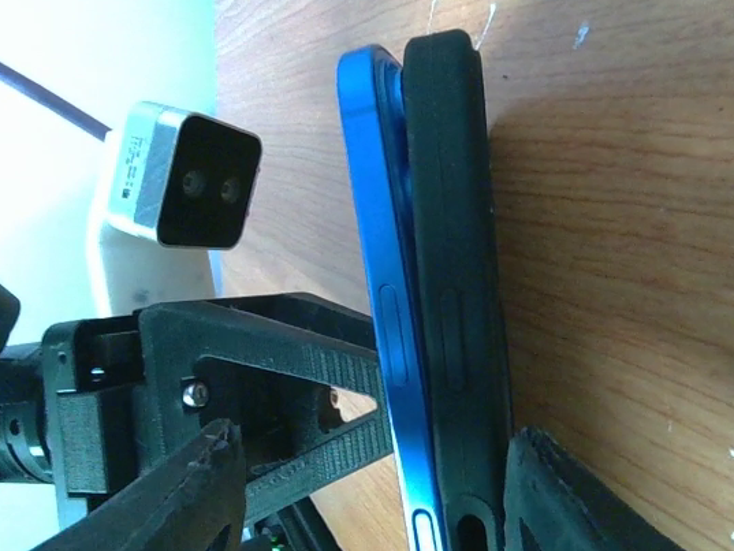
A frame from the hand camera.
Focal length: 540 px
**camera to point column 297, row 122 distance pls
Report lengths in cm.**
Roughly 29.6 centimeters.

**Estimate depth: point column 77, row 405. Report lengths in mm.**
Roughly 145 millimeters.

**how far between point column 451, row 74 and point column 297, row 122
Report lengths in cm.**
Roughly 21.3 centimeters.

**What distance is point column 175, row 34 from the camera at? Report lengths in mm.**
Roughly 511 millimeters.

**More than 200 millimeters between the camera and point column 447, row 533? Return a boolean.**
False

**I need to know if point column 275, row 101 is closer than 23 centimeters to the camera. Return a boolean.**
False

